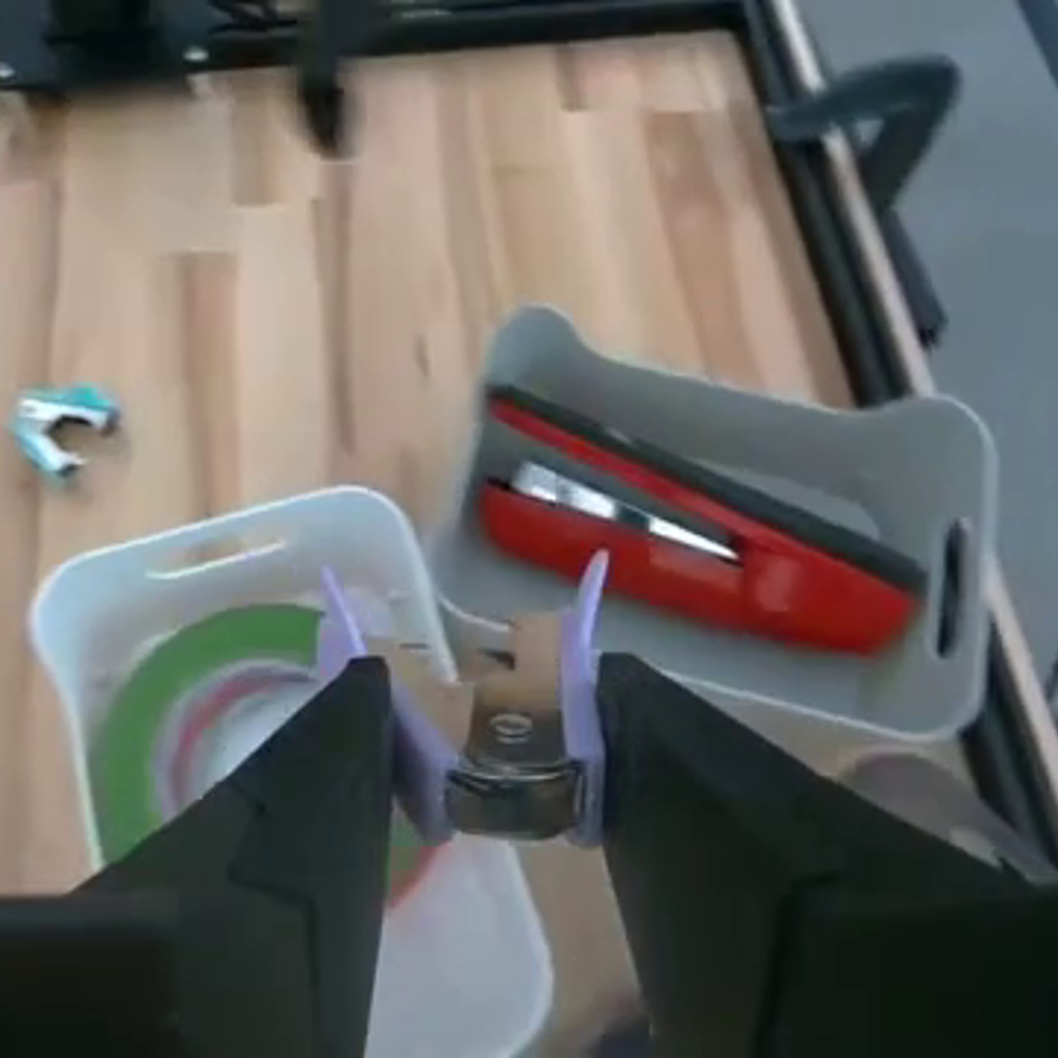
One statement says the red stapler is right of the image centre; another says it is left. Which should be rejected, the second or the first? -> the second
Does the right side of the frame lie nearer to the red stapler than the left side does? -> yes
